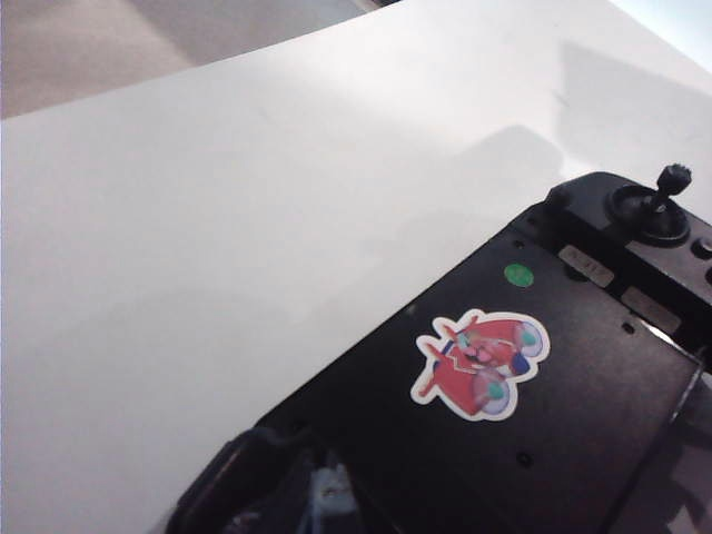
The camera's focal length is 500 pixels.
Q: The red cartoon sticker right of the gripper?
1) No
2) Yes
A: 2
Q: Determine the axial distance between the fingertips and the red cartoon sticker. A rough figure will do.
A: 0.05 m
